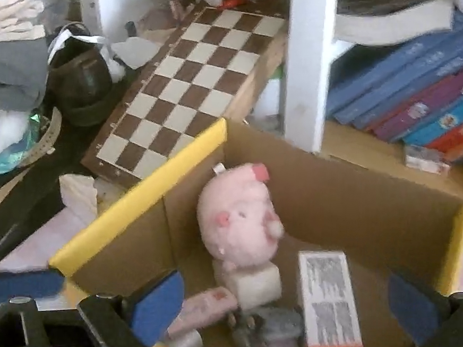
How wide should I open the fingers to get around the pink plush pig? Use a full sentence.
The pink plush pig measures 63 mm across.
